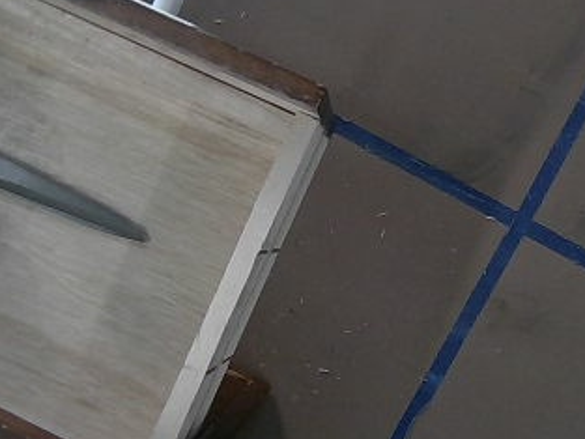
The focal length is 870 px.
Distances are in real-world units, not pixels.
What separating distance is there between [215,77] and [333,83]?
0.168 meters

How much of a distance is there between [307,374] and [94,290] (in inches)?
6.40

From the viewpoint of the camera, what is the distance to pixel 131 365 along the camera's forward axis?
0.391 meters

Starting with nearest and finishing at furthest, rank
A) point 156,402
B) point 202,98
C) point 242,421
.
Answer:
point 202,98, point 156,402, point 242,421

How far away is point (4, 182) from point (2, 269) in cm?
3.9

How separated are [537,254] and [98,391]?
254 millimetres

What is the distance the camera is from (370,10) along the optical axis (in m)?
0.502

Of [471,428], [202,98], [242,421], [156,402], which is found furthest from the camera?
[471,428]

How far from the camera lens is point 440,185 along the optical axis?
498 mm

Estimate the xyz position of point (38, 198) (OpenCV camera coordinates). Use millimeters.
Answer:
(-111, -9, 396)

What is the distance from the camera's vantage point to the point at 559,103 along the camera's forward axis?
488 millimetres

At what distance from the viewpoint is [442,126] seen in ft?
1.632

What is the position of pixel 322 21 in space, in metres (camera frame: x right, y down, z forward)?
(0.018, -0.114, 0.506)

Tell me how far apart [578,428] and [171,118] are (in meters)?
0.293

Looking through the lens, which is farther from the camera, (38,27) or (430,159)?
(430,159)

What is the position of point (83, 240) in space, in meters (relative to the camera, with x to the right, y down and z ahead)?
(-0.092, 0.009, 0.395)

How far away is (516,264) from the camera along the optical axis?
492 millimetres

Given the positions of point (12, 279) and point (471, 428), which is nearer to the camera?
point (12, 279)

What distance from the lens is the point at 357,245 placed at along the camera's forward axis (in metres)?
0.506

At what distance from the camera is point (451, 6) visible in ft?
1.627

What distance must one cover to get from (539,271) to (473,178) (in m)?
0.066

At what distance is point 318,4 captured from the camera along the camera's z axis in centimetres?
50.7
